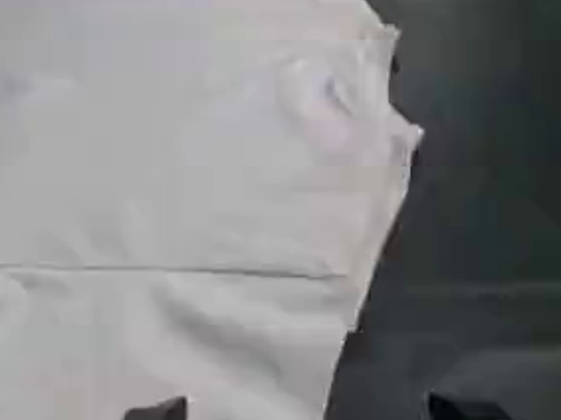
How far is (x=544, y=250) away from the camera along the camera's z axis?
345 mm

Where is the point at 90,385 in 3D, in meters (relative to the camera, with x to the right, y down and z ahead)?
(-0.081, 0.074, 0.269)

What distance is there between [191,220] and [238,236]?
32 millimetres

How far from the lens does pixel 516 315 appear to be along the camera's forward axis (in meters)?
0.308

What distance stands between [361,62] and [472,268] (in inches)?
9.19

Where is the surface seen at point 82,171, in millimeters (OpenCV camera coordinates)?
(-123, -24, 403)

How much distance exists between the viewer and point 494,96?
0.481 m

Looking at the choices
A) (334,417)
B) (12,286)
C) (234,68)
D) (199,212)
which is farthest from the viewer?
(234,68)

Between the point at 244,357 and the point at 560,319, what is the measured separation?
15.2cm

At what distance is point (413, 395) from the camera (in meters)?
0.272

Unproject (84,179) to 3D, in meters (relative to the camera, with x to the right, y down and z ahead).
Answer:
(-0.120, -0.018, 0.397)

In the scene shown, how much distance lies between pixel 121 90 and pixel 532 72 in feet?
1.039

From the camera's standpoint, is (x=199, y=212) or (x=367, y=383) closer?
(x=367, y=383)

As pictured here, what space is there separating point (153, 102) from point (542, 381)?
322 millimetres

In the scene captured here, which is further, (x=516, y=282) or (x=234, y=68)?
(x=234, y=68)

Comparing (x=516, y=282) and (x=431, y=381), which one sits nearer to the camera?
(x=431, y=381)

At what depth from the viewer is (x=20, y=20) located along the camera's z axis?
586 millimetres

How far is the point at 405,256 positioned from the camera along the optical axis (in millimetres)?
342

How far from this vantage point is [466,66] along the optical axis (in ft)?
1.706

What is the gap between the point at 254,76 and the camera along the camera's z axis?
50.6 centimetres

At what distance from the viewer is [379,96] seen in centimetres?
47.1

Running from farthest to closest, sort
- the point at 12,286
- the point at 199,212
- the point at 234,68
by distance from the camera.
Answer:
the point at 234,68, the point at 199,212, the point at 12,286

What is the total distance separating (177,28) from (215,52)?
5.4cm
